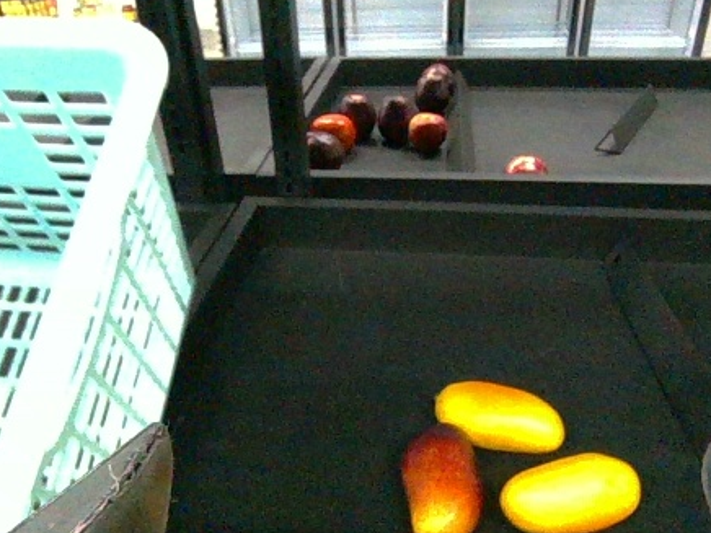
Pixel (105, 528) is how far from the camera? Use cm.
roughly 7.9 centimeters
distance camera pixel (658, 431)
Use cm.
roughly 61.7 centimeters
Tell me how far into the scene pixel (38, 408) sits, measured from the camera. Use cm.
roughly 23.8 centimeters
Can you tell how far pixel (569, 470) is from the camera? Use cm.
roughly 52.6 centimeters
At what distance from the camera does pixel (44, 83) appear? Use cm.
roughly 33.8 centimeters
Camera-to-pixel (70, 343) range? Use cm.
roughly 25.3 centimeters
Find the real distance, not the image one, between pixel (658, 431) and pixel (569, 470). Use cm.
roughly 15.0 centimeters
